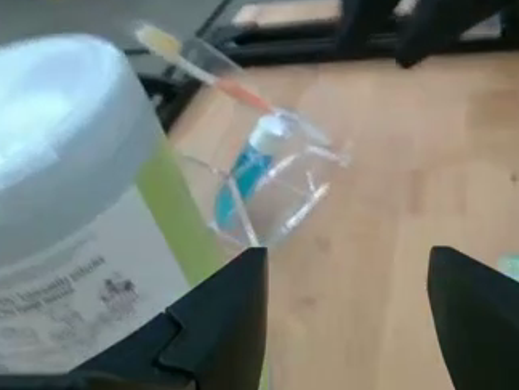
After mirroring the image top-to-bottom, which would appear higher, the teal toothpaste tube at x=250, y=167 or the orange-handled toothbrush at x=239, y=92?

the teal toothpaste tube

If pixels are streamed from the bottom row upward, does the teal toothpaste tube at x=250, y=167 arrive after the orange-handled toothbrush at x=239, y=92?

no

